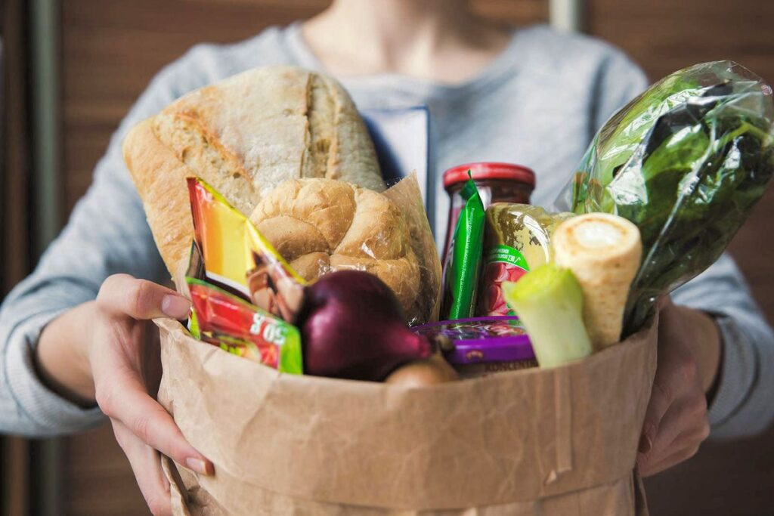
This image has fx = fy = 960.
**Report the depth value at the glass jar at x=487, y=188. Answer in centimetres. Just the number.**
77.3

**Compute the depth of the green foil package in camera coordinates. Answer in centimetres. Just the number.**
70.1

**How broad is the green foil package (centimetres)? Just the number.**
2.4

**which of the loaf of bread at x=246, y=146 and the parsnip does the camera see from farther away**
loaf of bread

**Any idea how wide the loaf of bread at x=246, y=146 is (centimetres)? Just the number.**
16.7

